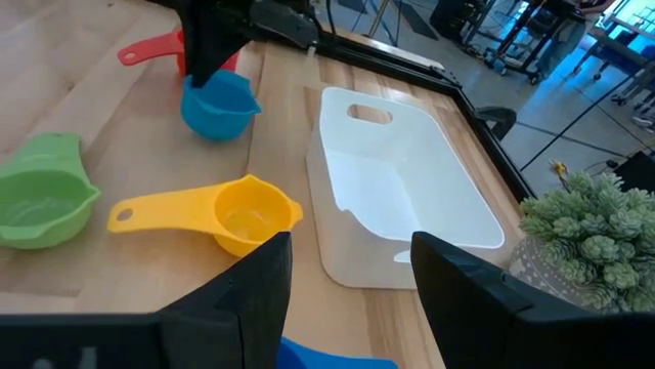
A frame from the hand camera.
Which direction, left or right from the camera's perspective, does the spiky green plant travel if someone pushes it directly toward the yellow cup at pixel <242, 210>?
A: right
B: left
B

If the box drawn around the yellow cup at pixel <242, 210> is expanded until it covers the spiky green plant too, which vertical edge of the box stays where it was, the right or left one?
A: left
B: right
A

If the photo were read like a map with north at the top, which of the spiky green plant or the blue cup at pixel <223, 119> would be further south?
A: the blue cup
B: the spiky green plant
B

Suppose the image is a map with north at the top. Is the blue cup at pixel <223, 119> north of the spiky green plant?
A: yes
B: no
A

